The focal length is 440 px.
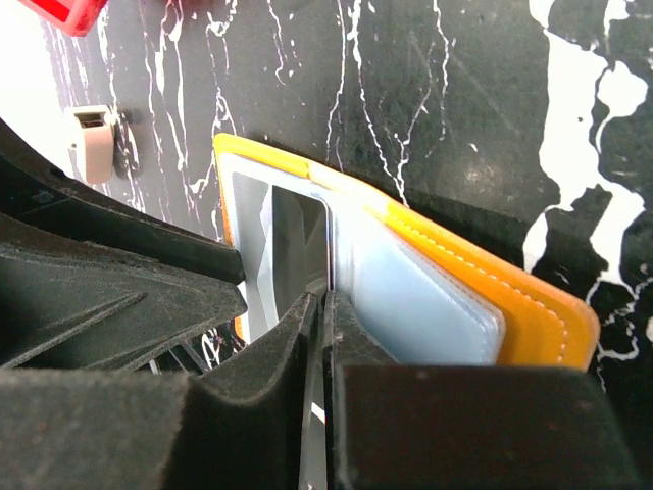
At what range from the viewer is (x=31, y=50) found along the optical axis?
50.3 centimetres

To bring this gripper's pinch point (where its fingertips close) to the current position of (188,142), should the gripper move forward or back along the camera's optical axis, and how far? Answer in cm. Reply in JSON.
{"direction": "forward", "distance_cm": 8.2}

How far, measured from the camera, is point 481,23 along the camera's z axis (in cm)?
9.1

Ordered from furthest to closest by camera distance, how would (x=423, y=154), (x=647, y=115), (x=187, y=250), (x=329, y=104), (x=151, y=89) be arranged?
(x=151, y=89), (x=187, y=250), (x=329, y=104), (x=423, y=154), (x=647, y=115)

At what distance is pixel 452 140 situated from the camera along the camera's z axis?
103 millimetres

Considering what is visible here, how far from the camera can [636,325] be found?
0.263 ft

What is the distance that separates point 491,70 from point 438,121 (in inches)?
0.68

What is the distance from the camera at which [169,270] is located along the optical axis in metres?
0.154

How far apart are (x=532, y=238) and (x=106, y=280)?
5.07 inches

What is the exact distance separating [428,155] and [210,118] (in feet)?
0.418

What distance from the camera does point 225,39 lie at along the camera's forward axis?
6.91 inches

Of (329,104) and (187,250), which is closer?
(329,104)

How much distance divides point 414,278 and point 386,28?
64 millimetres

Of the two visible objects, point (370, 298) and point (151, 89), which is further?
point (151, 89)

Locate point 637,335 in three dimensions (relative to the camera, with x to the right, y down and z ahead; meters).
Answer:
(0.059, 0.017, 0.080)

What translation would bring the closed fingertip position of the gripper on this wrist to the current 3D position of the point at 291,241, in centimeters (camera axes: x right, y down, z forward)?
(-1.0, -2.0, 1.1)

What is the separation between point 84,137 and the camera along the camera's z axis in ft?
1.074

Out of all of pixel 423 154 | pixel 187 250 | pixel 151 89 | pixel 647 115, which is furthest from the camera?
pixel 151 89

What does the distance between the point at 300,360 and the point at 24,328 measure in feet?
0.342

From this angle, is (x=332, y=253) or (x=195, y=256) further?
(x=195, y=256)

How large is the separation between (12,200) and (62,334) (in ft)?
0.187

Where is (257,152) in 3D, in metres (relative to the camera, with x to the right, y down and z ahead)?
(-0.025, -0.033, 0.162)

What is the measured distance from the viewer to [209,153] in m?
0.213

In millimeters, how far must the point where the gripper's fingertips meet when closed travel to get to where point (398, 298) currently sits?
37

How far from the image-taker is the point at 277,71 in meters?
0.153

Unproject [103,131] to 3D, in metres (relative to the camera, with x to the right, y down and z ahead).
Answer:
(-0.165, -0.085, 0.333)

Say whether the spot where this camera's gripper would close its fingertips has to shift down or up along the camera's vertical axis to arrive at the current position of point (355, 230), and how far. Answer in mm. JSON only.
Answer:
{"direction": "up", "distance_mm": 23}
